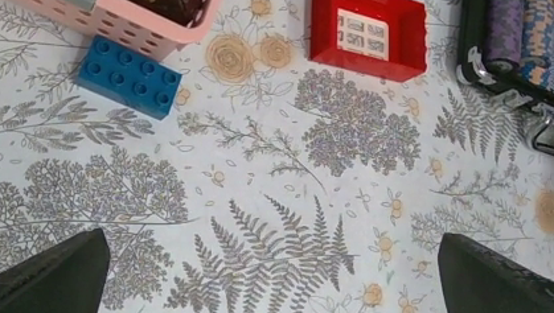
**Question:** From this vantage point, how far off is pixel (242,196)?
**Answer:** About 16.7in

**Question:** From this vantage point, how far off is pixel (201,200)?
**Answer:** About 16.1in

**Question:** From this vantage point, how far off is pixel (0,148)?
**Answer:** About 14.0in

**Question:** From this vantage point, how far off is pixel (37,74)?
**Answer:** About 14.7in

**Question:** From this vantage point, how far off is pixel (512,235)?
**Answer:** About 21.5in

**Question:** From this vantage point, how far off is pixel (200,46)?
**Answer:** About 17.0in

